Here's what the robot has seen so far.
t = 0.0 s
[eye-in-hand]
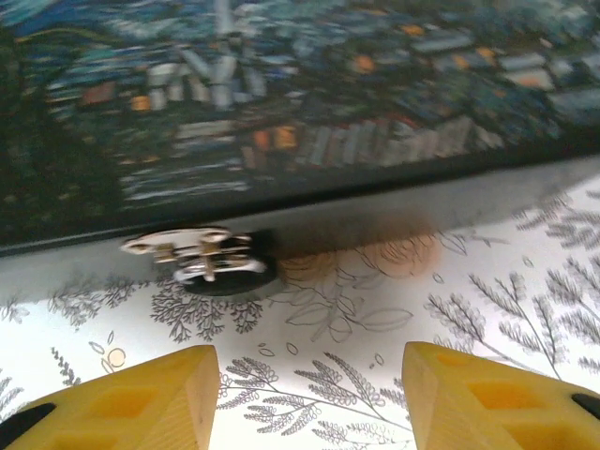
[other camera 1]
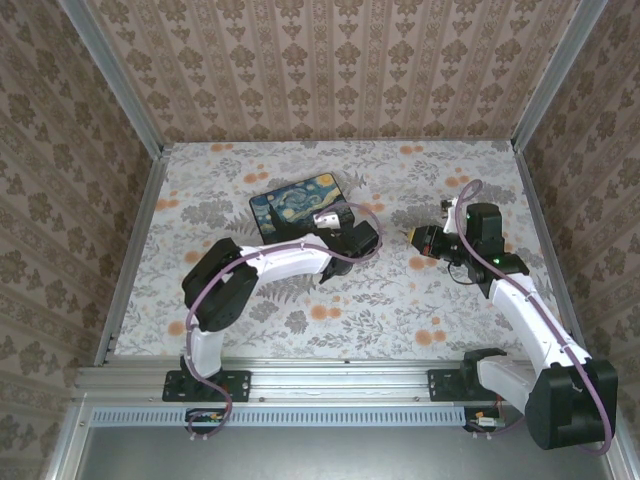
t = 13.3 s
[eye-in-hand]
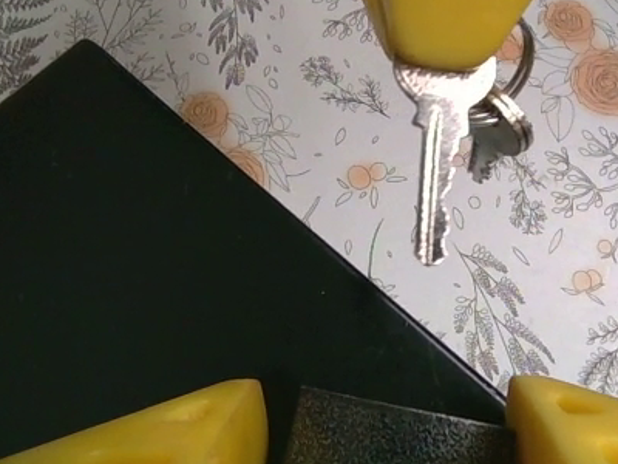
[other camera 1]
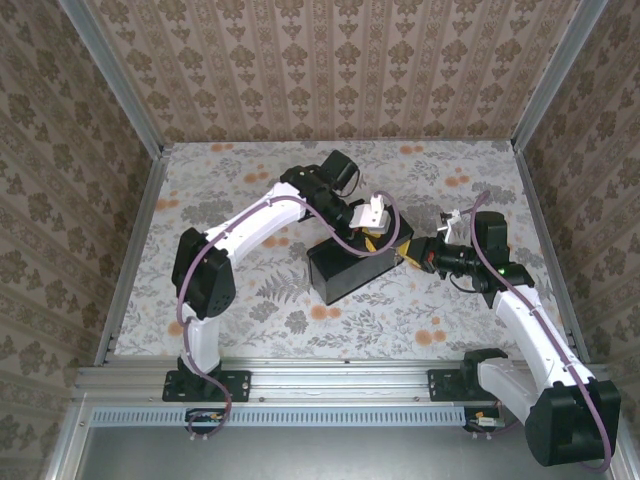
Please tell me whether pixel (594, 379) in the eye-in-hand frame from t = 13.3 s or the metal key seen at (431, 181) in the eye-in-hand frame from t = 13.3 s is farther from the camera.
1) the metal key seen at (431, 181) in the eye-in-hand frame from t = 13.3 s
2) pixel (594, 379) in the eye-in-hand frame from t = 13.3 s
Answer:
2
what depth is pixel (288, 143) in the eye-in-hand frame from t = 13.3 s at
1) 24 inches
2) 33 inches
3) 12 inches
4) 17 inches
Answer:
3
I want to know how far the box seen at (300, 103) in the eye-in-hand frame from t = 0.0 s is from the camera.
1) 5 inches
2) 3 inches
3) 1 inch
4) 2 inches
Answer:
2
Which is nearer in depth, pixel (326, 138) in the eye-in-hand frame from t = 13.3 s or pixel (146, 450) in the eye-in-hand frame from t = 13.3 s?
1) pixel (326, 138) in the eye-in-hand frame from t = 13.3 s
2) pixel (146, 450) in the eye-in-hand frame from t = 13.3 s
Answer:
2
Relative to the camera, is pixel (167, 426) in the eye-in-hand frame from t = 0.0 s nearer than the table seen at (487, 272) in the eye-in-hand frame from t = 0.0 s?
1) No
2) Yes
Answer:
2
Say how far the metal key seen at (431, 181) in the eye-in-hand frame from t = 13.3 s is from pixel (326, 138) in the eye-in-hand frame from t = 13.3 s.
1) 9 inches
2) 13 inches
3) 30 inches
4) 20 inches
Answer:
1
